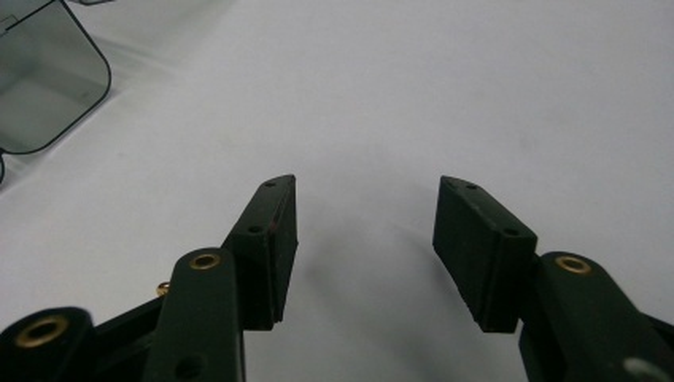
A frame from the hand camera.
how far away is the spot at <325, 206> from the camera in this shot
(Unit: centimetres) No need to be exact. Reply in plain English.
The spot at <325, 206> lies at roughly 13 centimetres from the camera.
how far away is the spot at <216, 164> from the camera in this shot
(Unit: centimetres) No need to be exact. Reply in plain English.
The spot at <216, 164> lies at roughly 14 centimetres from the camera.
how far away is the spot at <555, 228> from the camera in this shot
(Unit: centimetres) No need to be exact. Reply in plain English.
The spot at <555, 228> lies at roughly 12 centimetres from the camera.
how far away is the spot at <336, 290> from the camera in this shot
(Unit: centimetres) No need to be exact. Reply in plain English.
The spot at <336, 290> lies at roughly 11 centimetres from the camera.
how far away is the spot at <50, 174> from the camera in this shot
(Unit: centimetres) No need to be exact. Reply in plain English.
The spot at <50, 174> lies at roughly 15 centimetres from the camera.
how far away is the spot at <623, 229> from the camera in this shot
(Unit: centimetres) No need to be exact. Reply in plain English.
The spot at <623, 229> lies at roughly 11 centimetres from the camera.
